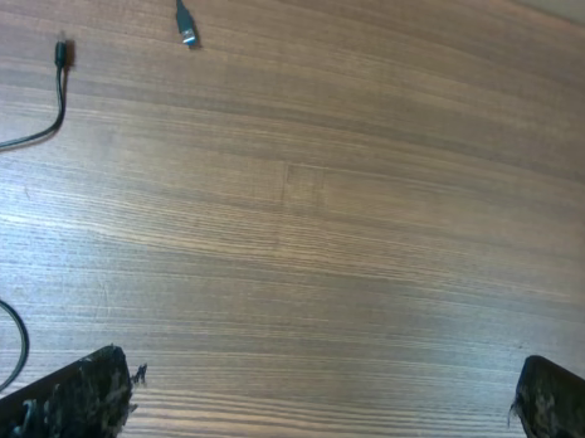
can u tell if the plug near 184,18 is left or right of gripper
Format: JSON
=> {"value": "left"}
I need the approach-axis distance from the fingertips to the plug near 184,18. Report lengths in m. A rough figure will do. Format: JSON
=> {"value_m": 0.38}
